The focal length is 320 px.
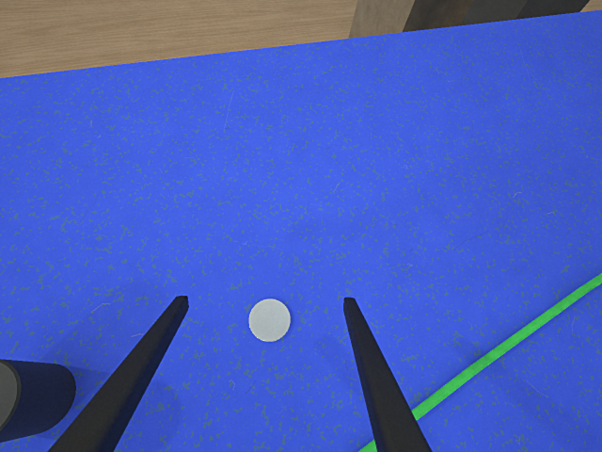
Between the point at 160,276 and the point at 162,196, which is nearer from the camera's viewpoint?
the point at 160,276

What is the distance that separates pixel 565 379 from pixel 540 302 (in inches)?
1.65

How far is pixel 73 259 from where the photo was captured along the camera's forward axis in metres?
0.175

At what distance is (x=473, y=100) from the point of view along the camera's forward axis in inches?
10.46

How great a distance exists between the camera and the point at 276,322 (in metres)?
0.171

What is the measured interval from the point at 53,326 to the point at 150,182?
0.299 feet

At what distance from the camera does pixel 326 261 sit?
191 millimetres

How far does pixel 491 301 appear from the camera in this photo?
0.192 metres

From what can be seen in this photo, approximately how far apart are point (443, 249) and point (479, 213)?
1.61 inches

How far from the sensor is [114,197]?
19.3 centimetres

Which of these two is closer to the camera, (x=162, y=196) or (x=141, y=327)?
(x=141, y=327)

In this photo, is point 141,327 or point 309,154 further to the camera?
point 309,154

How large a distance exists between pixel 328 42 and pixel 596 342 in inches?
11.11

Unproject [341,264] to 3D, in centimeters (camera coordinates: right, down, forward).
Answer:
(2.4, 2.2, 19.1)

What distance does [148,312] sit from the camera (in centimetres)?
16.8

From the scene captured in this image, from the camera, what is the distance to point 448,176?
0.750ft

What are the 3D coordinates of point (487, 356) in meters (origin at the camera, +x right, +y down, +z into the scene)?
(0.100, 0.070, 0.174)
